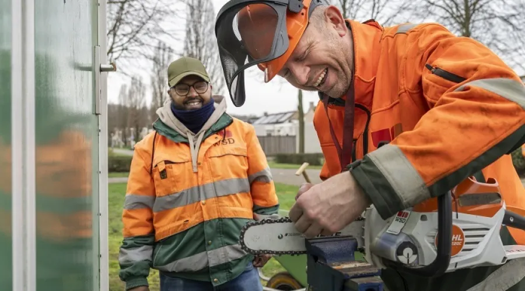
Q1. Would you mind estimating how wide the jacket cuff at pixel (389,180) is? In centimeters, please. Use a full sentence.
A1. The width of the jacket cuff at pixel (389,180) is 13.5 cm.

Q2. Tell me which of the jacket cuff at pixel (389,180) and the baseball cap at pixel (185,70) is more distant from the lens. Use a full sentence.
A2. Of the jacket cuff at pixel (389,180) and the baseball cap at pixel (185,70), the more distant from the viewpoint is the baseball cap.

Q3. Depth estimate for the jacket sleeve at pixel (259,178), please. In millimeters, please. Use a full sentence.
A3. The jacket sleeve at pixel (259,178) lies at roughly 2658 mm from the camera.

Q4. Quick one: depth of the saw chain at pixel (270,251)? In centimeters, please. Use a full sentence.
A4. The z-distance from the camera to the saw chain at pixel (270,251) is 182.1 cm.

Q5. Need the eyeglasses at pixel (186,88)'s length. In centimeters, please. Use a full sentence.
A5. Tip to tip, the eyeglasses at pixel (186,88) measures about 13.5 cm.

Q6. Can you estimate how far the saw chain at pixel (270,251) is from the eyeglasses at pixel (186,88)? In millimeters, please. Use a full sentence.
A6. The vector from the eyeglasses at pixel (186,88) to the saw chain at pixel (270,251) has a length of 1056 mm.

